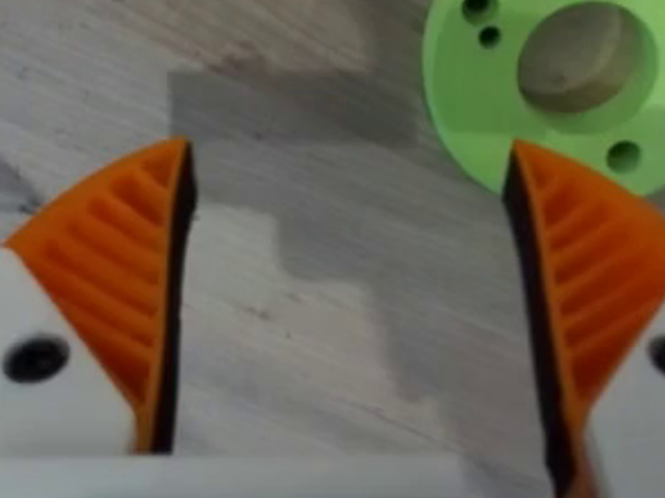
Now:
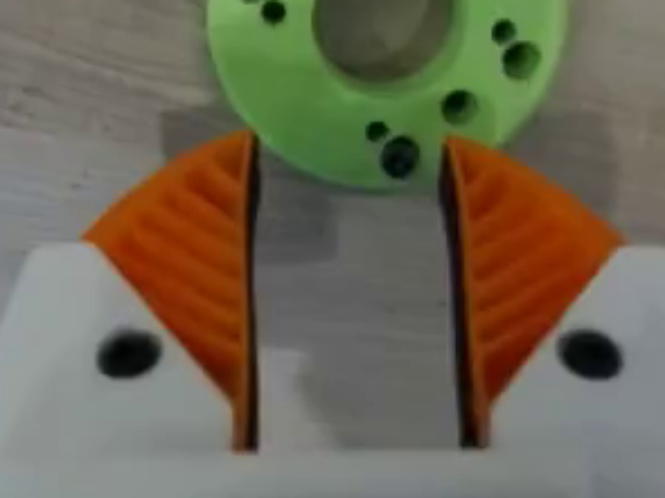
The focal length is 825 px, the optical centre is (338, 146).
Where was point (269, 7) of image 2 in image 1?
[487, 32]
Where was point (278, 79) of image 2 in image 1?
[474, 95]
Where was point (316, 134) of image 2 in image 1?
[492, 148]
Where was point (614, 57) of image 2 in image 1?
out of view
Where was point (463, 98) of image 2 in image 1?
[629, 148]
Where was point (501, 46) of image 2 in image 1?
out of view
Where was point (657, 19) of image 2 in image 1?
out of view
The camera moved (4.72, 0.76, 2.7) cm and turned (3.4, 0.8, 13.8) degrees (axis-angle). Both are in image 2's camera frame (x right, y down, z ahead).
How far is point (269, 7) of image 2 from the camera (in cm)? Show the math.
Same point in image 1: (487, 32)
Lens distortion: small
Corrected for the turn = (487, 32) rotated by (-3.4, -0.8, -13.8) degrees = (449, 51)
Shift in x = 449 - 269 = 180 px
Pixels from centre = 449 - 338 = 111 px
Depth = (focal length * move right - pixels from centre * move ahead) / shift = (825 * 4.72 - 111 * 2.7) / 180 = (3894 - 299.7) / 180 = 3594.3 / 180 = 20.0 cm
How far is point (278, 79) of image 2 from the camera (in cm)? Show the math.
Same point in image 1: (474, 95)
Lens distortion: small
Corrected for the turn = (474, 95) rotated by (-3.4, -0.8, -13.8) degrees = (452, 114)
Shift in x = 452 - 278 = 174 px
Pixels from centre = 452 - 338 = 114 px
Depth = (focal length * move right - pixels from centre * move ahead) / shift = (825 * 4.72 - 114 * 2.7) / 174 = (3894 - 307.8) / 174 = 3586.2 / 174 = 20.6 cm
